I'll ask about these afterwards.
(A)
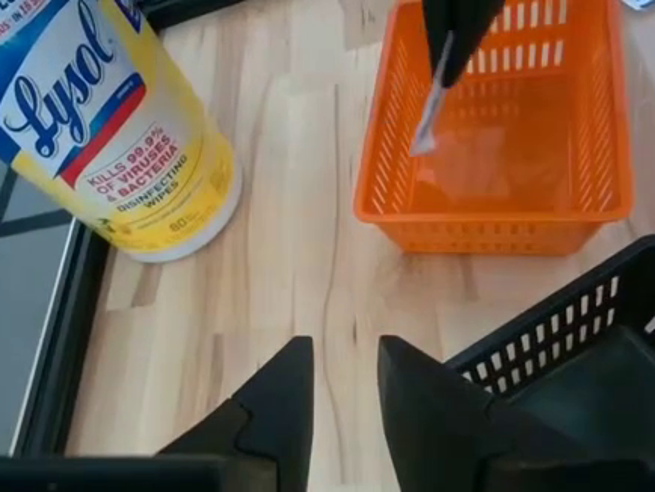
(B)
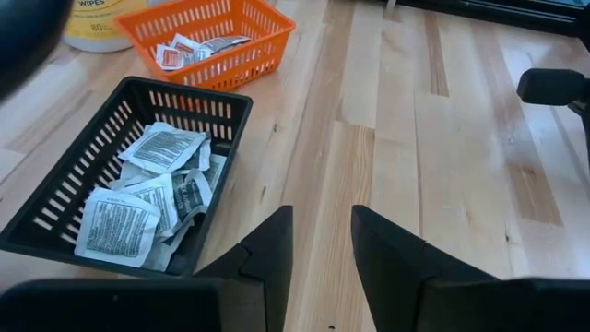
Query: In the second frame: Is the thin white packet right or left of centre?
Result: Left.
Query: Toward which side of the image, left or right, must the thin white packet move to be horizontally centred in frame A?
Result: Left.
